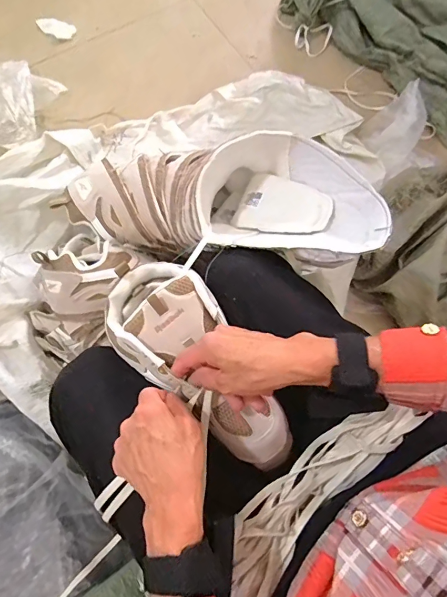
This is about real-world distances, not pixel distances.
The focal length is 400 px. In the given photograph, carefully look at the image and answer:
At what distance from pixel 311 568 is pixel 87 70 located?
3.836 feet

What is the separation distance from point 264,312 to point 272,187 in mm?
193

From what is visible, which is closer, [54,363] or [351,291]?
[54,363]

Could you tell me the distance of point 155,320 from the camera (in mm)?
408

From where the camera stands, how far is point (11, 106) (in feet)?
2.983

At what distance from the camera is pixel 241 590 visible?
350 millimetres

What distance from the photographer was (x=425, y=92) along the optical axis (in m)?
0.948

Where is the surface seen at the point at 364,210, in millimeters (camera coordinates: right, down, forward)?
(170, -106, 486)

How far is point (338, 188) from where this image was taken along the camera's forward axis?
501 mm

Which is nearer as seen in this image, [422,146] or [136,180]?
[136,180]

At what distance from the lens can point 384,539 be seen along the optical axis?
282 millimetres

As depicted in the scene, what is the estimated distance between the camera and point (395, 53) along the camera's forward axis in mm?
957

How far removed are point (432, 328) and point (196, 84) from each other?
0.997 meters

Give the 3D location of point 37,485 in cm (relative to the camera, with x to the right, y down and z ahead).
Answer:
(-27.8, 27.9, 60.0)

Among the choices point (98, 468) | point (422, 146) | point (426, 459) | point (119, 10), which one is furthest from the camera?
point (119, 10)

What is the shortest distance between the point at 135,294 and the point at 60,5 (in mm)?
1156

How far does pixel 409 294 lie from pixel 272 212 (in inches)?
14.26

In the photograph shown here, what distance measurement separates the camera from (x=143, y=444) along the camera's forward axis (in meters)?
0.337

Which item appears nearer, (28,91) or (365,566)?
(365,566)

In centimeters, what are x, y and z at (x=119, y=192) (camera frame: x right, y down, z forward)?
(-13.5, -13.7, 52.3)

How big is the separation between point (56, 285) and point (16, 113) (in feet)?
2.072

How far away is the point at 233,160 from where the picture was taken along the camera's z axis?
0.523 m

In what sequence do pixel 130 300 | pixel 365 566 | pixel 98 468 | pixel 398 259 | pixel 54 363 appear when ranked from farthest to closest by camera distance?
pixel 398 259
pixel 54 363
pixel 130 300
pixel 98 468
pixel 365 566
